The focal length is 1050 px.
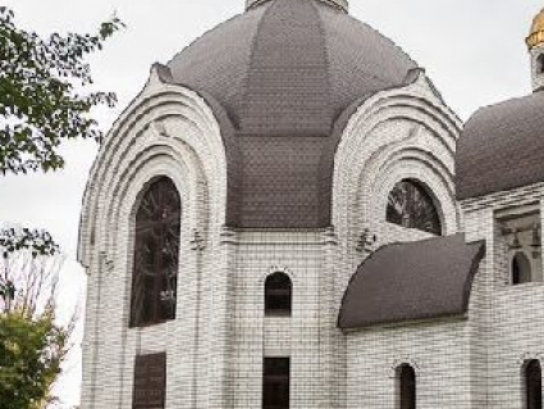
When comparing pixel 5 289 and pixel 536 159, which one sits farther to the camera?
pixel 536 159

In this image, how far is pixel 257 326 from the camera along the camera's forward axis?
64.6 feet

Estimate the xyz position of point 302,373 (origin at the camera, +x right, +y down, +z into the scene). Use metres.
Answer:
(0.57, 3.07, 19.30)

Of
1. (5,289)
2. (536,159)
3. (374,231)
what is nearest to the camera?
(5,289)

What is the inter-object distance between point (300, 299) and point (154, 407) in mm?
3765

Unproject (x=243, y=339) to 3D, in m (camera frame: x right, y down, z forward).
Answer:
(-0.51, 2.47, 19.62)

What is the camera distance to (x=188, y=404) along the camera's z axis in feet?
65.2

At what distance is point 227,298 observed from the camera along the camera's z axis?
19.7 m

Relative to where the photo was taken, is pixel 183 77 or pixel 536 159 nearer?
pixel 536 159

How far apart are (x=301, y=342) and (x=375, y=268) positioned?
1936 millimetres

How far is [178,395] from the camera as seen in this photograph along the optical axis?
20209mm

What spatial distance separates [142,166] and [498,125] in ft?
26.9

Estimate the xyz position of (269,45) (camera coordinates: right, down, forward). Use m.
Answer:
(-0.05, -3.31, 21.89)

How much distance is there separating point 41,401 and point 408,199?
68.5 feet

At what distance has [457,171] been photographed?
18.0 m

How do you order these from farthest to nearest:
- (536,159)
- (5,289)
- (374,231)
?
(374,231), (536,159), (5,289)

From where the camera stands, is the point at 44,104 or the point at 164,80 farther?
the point at 164,80

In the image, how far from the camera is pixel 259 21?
2263 cm

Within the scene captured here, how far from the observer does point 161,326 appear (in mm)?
21285

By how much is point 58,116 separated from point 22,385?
2340 centimetres

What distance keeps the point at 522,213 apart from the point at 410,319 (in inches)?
104

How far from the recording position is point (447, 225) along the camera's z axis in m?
22.8

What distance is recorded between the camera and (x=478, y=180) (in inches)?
693
